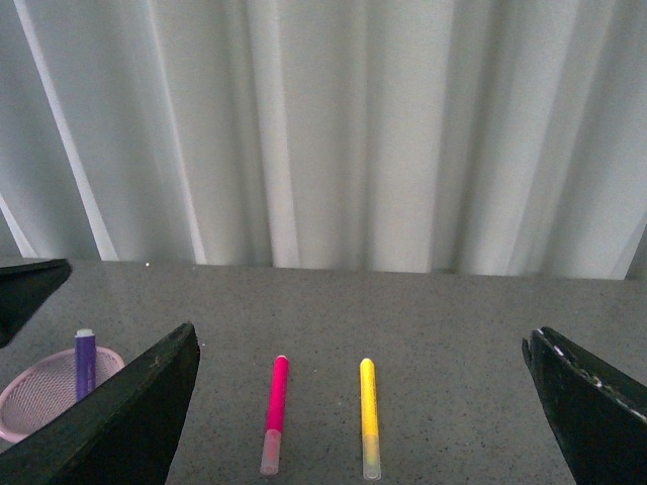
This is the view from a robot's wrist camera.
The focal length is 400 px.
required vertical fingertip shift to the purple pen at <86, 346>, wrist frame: 175 millimeters down
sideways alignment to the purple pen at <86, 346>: 212 millimeters to the left
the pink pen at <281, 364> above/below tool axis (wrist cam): 276 millimeters down
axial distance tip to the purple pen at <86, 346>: 178 millimeters
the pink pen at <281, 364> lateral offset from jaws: 57 millimeters to the left
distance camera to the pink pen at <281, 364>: 460 millimeters
